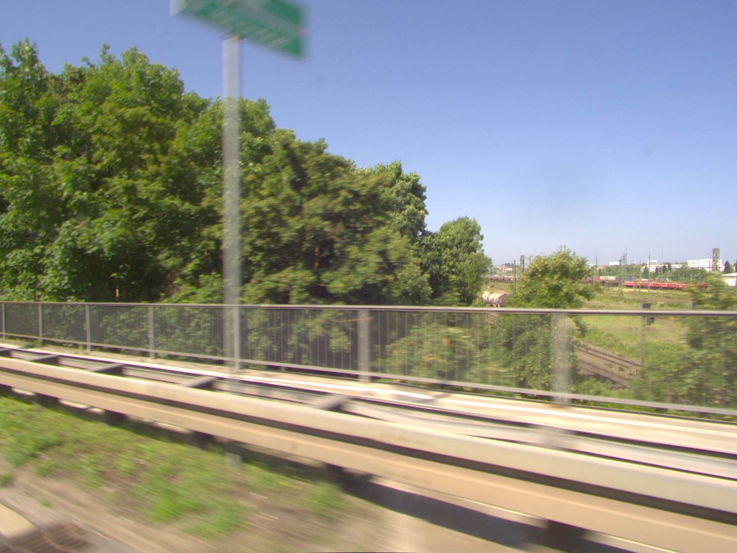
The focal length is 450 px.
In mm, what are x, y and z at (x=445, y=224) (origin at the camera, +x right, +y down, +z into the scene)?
(12100, -7902, 71576)

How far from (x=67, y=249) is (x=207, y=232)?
11.1 ft

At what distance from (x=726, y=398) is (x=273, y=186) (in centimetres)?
1695

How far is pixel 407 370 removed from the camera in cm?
987

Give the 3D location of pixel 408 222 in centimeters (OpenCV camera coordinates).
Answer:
(396, -514, 4499)

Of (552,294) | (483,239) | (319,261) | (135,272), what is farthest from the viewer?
(483,239)

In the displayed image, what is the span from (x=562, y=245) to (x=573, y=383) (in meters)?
10.6

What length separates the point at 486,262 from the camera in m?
58.8

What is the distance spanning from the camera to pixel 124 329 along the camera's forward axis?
8.92 meters

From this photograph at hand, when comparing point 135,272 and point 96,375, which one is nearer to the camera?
point 96,375

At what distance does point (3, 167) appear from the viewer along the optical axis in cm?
1158

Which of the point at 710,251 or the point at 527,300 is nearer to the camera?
the point at 527,300

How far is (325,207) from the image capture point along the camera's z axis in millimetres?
11352

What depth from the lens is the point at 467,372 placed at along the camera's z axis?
10.5m

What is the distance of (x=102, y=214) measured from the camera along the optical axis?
11486 mm

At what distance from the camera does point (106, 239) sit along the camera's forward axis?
10748mm

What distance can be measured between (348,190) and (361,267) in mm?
2021

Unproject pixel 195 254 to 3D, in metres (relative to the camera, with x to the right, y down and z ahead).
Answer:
(-4.76, -0.59, 12.38)

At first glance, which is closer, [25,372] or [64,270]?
[25,372]

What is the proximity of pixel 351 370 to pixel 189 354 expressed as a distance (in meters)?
4.18

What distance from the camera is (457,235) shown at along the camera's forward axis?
64.0 meters

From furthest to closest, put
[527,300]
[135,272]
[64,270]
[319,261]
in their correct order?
[527,300]
[319,261]
[135,272]
[64,270]

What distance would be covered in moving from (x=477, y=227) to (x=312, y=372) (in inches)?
2137
